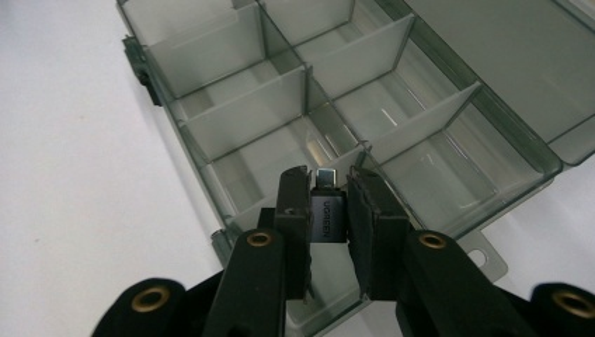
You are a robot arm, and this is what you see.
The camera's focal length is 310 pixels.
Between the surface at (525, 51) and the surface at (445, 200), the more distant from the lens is the surface at (525, 51).
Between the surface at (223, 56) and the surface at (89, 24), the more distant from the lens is the surface at (89, 24).
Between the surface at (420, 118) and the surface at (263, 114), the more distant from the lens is the surface at (263, 114).
